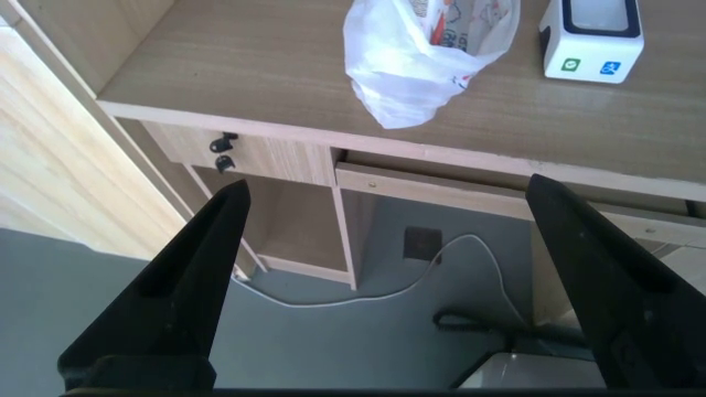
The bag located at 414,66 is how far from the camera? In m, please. 0.358 m
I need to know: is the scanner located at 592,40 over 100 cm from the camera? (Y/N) N
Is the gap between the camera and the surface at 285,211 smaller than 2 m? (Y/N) Y
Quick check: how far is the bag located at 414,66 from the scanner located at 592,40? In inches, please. 9.8 in
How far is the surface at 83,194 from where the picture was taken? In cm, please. 74.8 cm
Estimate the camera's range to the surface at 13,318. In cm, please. 110.4 cm
